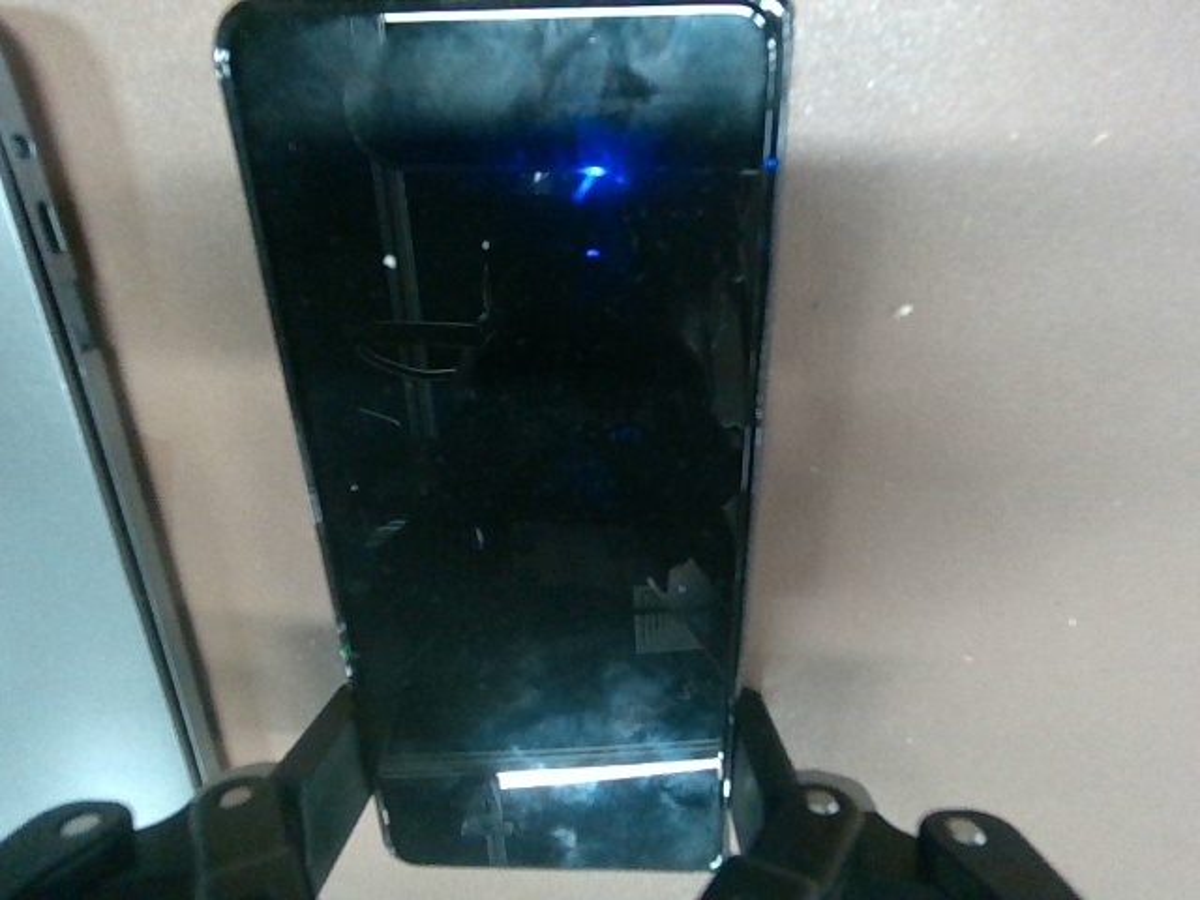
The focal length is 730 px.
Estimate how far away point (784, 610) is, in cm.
14.2
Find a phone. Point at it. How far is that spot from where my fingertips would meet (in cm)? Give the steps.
Where the fingertips would meet: pixel (556, 717), depth ≈ 16.4 cm
Phone: pixel (510, 205), depth ≈ 9.2 cm
Ahead = object depth - fingertip depth = 9.2 - 16.4 = -7.2 cm
Right of the fingertips ≈ -0.1 cm
Down from the fingertips ≈ -9.1 cm
Total distance = √(ahead² + right² + down²) = √((-7.2)² + (-0.1)² + (-9.1)²) = 11.6 cm
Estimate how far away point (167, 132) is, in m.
0.12
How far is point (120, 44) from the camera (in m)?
0.12
